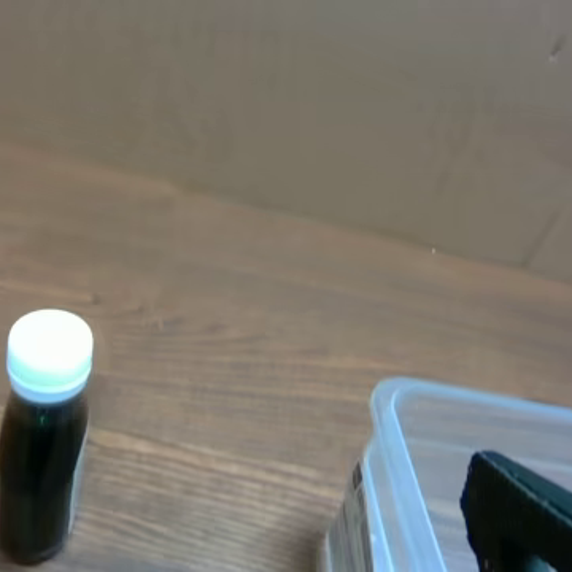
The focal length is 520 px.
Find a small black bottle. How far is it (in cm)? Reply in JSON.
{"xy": [43, 434], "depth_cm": 18.7}
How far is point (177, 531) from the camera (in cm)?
25.1
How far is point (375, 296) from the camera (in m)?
0.49
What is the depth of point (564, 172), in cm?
56.3
